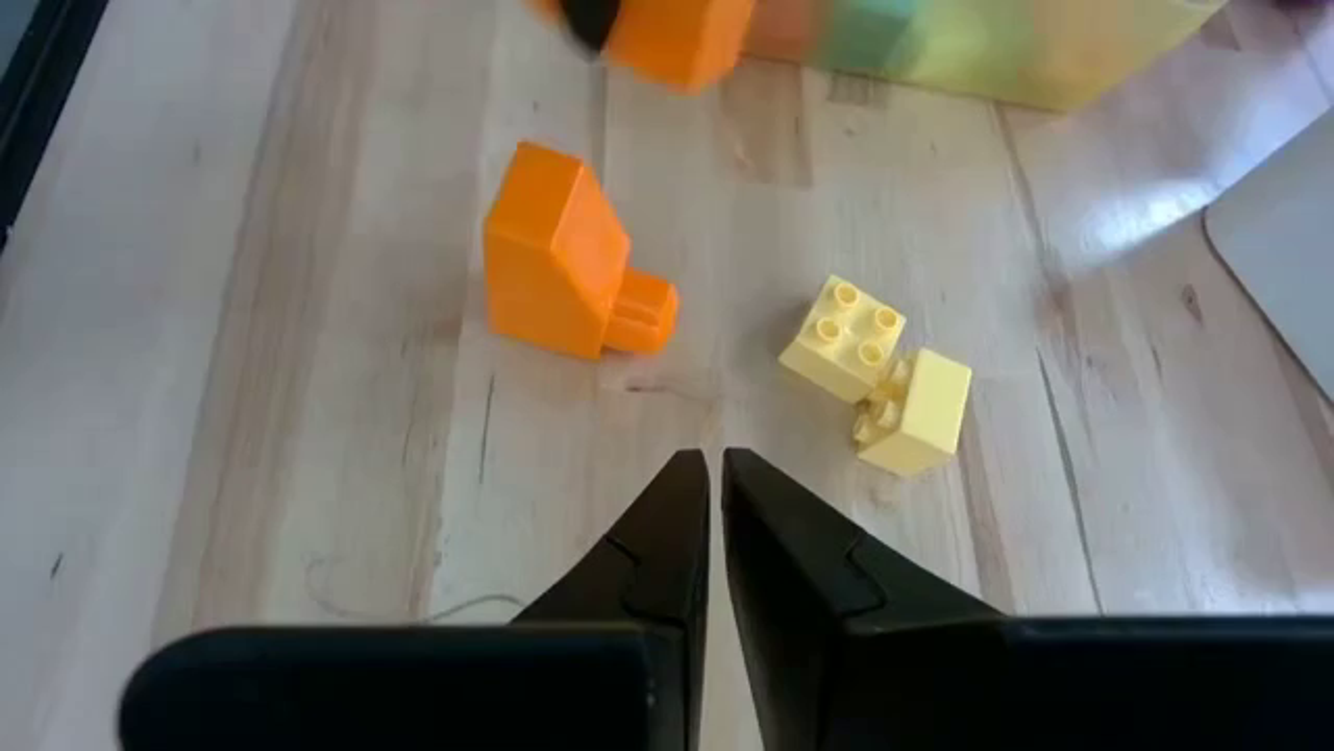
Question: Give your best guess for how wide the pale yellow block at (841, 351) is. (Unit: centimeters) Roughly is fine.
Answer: My estimate is 3 centimeters.

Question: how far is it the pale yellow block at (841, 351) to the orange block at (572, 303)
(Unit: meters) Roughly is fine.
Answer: About 0.09 meters apart.

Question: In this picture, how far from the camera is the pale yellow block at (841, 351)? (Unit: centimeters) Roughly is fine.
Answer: Estimated at 23 centimeters.

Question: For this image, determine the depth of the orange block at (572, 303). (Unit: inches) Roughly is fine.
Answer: Maybe 8 inches.

